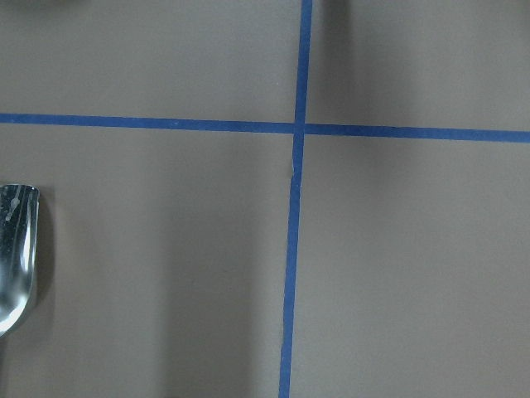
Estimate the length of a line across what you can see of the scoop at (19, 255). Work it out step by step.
Real span ≈ 13.2 cm
Endpoints: (19, 184), (19, 323)
Span in pixels = 323 − 184 = 139 px
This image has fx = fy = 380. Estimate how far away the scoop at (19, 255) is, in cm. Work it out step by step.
Distance = focal length × real span ÷ span in pixels = 380 × 13.2 ÷ 139 = 36.1 cm
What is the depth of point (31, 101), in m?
0.38
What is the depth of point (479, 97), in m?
0.34
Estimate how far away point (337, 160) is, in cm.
35.5
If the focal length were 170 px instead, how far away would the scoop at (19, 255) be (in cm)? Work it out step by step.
Distance = focal length × real span ÷ span in pixels = 170 × 13.2 ÷ 139 = 16.1 cm
